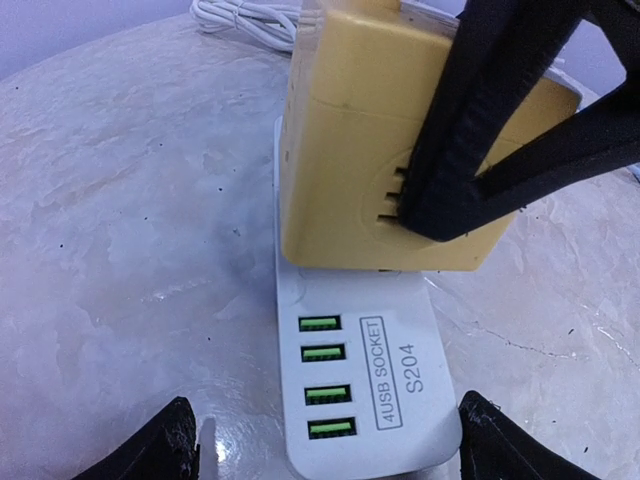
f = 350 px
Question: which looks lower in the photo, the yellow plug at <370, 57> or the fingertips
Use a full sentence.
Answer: In the photo, the fingertips appear lower than the yellow plug at <370, 57>.

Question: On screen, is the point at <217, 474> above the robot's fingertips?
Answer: No.

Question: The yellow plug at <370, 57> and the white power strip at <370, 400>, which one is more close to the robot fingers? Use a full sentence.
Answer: Between the yellow plug at <370, 57> and the white power strip at <370, 400>, my fingertips are closest to the white power strip.

